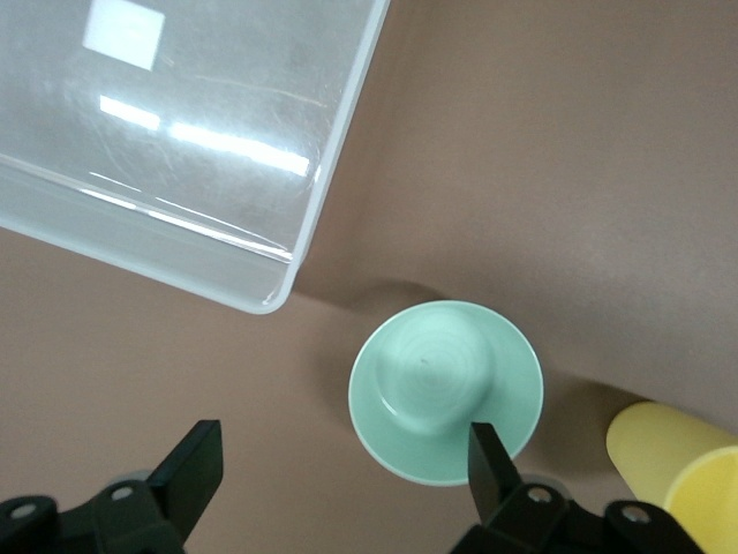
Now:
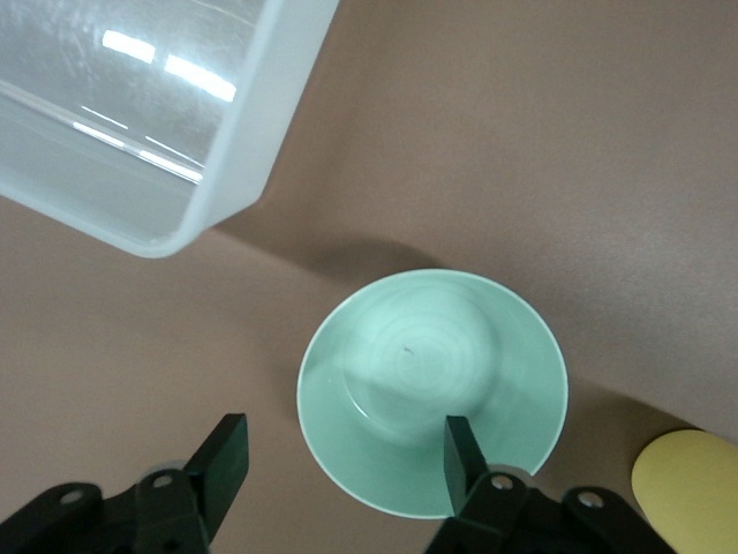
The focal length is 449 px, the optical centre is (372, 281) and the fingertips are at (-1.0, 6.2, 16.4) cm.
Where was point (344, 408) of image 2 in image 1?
[380, 410]
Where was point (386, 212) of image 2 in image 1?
[399, 260]
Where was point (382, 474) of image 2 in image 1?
[408, 454]
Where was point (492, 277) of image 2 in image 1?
[483, 302]
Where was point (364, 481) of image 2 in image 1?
[397, 459]
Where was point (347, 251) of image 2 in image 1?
[372, 291]
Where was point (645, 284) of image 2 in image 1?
[596, 295]
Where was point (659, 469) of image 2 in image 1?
[626, 433]
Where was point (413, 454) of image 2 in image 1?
[431, 439]
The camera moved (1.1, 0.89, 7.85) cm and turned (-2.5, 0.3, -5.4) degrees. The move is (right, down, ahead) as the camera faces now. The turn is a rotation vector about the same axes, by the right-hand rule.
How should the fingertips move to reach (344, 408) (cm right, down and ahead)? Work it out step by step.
In image 1: (380, 410)
Lens distortion: small
Corrected for the turn = (380, 410) rotated by (2.5, -0.3, 5.4) degrees = (366, 389)
Disparity in x = 366 - 344 = 22 px
Pixels from centre = 366 - 372 = -6 px
Depth = (focal length × move right - pixels from centre × move ahead) / disparity = (449 × 1.1 - (-6) × 7.85) / 22 = (493.9 - (-47.1)) / 22 = 541 / 22 = 24.6 cm
Right of the camera = (x - centre x) × depth / focal length = (344 - 372) × 24.6 / 449 = -1.5 cm
Down from the camera = (y - centre y) × depth / focal length = (408 - 281) × 24.6 / 449 = 7.0 cm
Offset = (right, down, depth) - fingertips = (-1.5, 7.0, 24.6) - (-1.0, 6.2, 16.4) = (-0.5, 0.8, 8.2) cm
Would closing now pinch that exact spot? no
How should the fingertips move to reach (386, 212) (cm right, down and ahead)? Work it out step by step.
In image 1: (399, 260)
Lens distortion: small
Corrected for the turn = (399, 260) rotated by (2.5, -0.3, 5.4) degrees = (400, 243)
Disparity in y = 243 - 212 = 31 px
Pixels from centre = 243 - 281 = -38 px
Depth = (focal length × move down - pixels from centre × move ahead) / disparity = (449 × 0.89 - (-38) × 7.85) / 31 = (399.61 - (-298.3)) / 31 = 697.91 / 31 = 22.5 cm
Right of the camera = (x - centre x) × depth / focal length = (386 - 372) × 22.5 / 449 = 0.7 cm
Down from the camera = (y - centre y) × depth / focal length = (212 - 281) × 22.5 / 449 = -3.5 cm
Offset = (right, down, depth) - fingertips = (0.7, -3.5, 22.5) - (-1.0, 6.2, 16.4) = (1.7, -9.7, 6.1) cm
Would closing now pinch that exact spot? no
